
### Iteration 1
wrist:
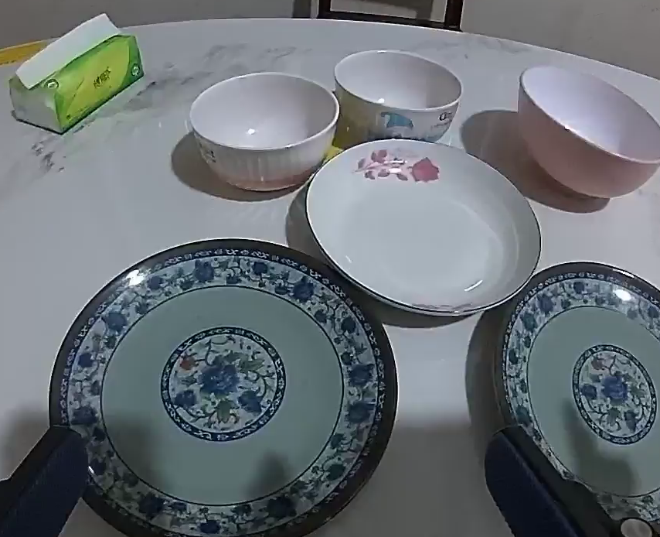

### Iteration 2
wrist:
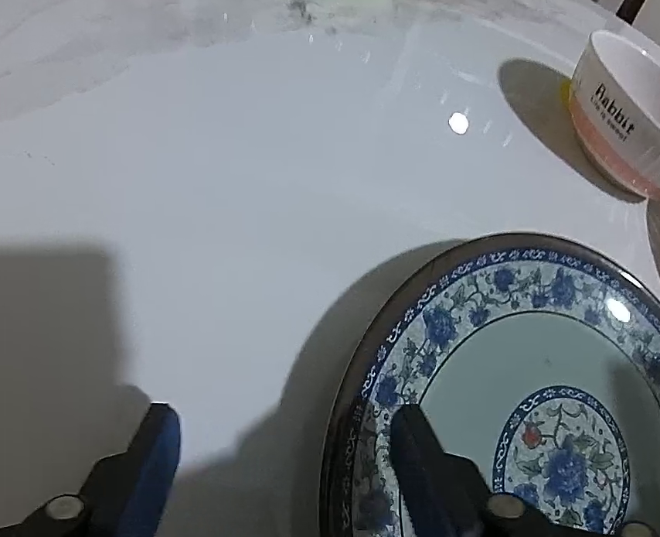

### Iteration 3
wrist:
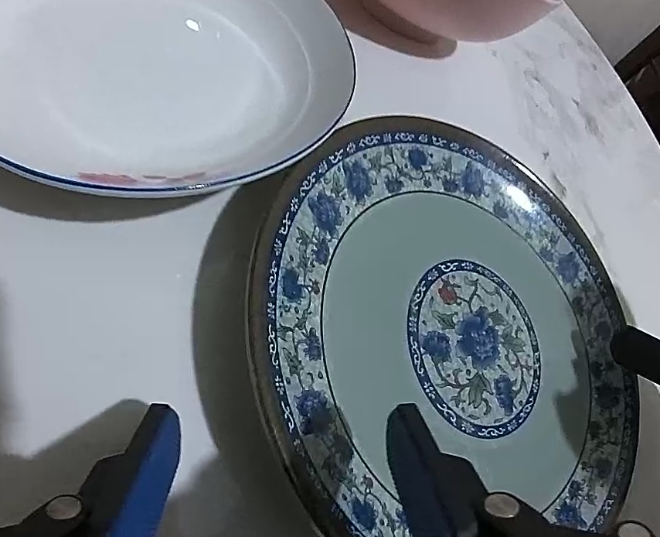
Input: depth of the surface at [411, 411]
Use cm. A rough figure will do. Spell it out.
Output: Eleven centimetres.
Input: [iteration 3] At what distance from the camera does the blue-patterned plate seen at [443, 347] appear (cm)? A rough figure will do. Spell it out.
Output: Seventeen centimetres.
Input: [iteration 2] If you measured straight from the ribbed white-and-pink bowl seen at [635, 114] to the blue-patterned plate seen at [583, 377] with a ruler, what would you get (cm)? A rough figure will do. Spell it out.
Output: Fourteen centimetres.
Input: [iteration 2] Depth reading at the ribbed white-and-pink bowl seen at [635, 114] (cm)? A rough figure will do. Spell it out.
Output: Twenty centimetres.
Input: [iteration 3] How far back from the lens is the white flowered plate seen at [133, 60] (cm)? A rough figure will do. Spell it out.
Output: Seventeen centimetres.
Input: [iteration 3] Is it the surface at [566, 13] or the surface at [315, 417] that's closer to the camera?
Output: The surface at [315, 417].
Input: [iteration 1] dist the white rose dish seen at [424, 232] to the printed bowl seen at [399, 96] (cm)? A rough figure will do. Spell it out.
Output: Seventeen centimetres.
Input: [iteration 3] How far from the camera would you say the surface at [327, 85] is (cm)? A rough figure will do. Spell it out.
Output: Eighteen centimetres.
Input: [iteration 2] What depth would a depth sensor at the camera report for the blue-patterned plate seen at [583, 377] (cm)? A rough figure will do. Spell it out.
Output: Seventeen centimetres.
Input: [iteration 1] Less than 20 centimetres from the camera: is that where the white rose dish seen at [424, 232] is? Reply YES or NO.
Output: NO.
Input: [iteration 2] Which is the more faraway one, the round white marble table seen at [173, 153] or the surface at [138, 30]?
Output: The surface at [138, 30].
